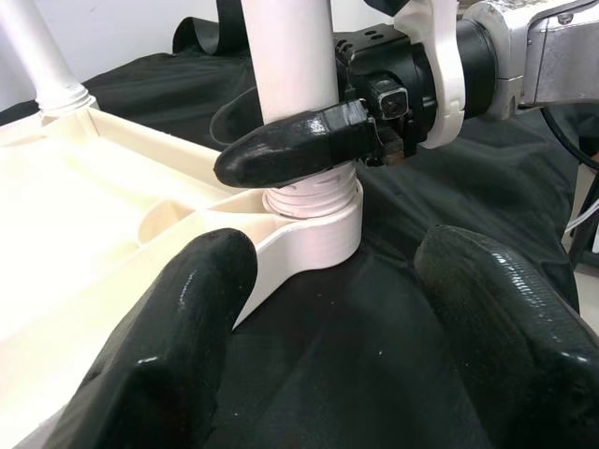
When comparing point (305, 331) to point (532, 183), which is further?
point (532, 183)

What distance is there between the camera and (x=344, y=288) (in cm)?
21.0

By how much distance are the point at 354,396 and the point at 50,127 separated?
352mm

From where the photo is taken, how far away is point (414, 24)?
6.37 inches

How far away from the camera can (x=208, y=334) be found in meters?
0.067

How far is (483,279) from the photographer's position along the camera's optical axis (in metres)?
0.071

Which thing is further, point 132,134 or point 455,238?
point 132,134

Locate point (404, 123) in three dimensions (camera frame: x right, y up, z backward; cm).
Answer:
(4.7, 4.7, -17.2)

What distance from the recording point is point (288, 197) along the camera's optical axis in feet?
0.662

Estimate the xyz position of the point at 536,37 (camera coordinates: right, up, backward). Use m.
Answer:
(0.106, 0.084, -0.167)

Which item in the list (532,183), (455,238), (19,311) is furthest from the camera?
(532,183)

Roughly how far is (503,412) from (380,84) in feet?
0.431

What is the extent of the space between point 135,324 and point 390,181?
23.8 centimetres

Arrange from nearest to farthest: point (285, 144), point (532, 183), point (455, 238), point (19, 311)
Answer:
point (455, 238) → point (285, 144) → point (19, 311) → point (532, 183)

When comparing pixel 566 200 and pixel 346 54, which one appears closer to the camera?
pixel 346 54

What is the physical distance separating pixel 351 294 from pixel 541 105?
135 millimetres

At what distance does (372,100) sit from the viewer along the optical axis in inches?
6.29

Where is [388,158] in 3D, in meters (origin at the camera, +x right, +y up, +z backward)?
(0.042, 0.032, -0.178)

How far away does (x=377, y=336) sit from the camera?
18.5 cm

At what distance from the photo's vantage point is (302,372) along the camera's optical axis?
17.4 cm

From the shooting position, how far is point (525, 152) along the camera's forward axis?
29.2cm

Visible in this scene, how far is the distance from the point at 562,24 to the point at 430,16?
0.203ft

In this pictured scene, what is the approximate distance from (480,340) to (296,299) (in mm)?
144
